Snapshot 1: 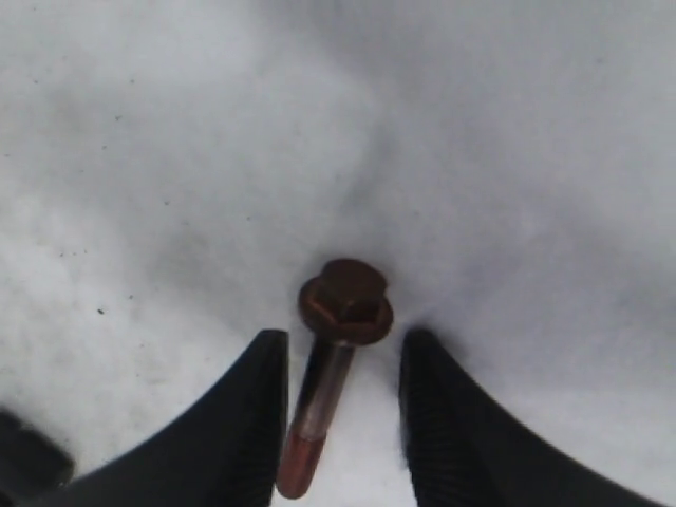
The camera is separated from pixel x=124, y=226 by 5.0 in.
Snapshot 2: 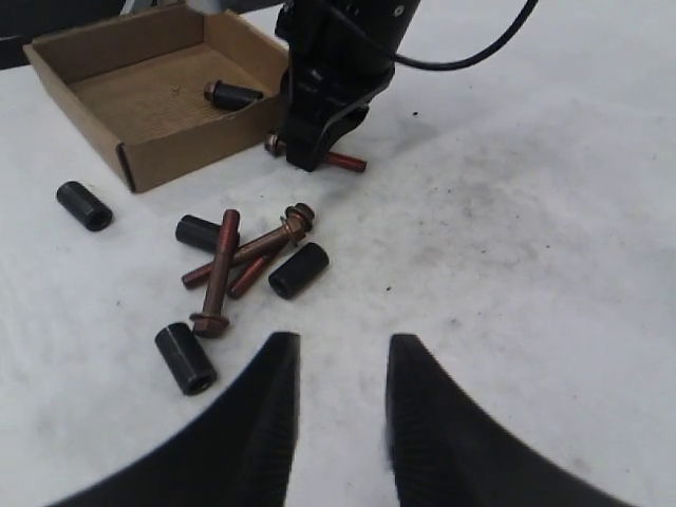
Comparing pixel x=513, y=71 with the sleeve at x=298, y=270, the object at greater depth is pixel x=513, y=71.
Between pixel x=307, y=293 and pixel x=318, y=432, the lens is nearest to pixel x=318, y=432.
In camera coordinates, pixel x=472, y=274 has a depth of 12.2 in.
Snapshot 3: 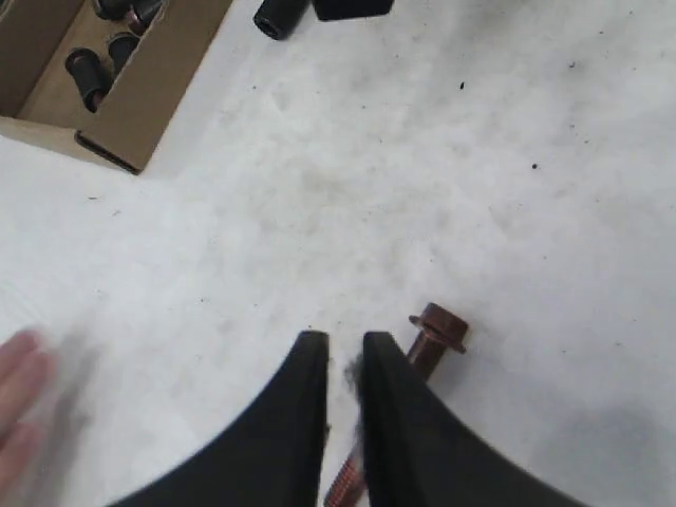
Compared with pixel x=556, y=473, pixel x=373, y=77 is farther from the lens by 3.1 in.
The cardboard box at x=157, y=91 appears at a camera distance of 10.9 in.
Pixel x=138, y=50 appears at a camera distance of 10.4 in.
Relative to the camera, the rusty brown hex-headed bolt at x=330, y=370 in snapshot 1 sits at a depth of 4.4 in.
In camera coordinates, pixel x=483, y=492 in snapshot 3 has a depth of 2.4 in.
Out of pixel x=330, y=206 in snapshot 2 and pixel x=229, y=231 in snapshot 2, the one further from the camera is pixel x=330, y=206 in snapshot 2.
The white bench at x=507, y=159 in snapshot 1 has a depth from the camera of 3.7 in.
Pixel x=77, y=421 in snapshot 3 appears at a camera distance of 8.6 in.
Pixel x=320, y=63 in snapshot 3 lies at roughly 9.4 in from the camera.
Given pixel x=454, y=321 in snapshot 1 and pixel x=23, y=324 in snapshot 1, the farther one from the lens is pixel x=23, y=324 in snapshot 1.
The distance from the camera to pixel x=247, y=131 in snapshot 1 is 4.3 in.
